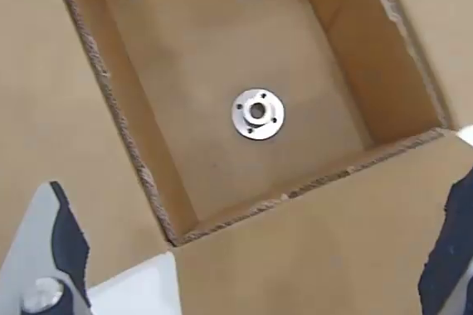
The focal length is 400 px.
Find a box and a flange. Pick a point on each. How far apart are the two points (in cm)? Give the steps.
Box: at (338, 11), depth ≈ 40.4 cm
Flange: at (257, 112), depth ≈ 43.8 cm
Offset across the image ≈ 13.2 cm
Depth offset = 43.8 - 40.4 = 3.4 cm
Total distance = √(offset across the image² + depth offset²) = √(13.2² + 3.4²) = 13.6 cm
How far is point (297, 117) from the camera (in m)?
0.45
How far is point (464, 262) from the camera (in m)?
0.09
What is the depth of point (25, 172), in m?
0.26
